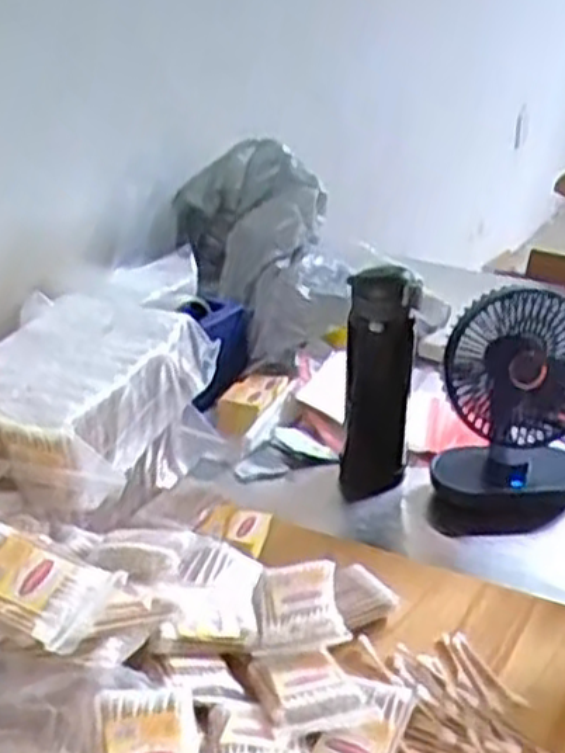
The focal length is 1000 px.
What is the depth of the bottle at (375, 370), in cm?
97.0
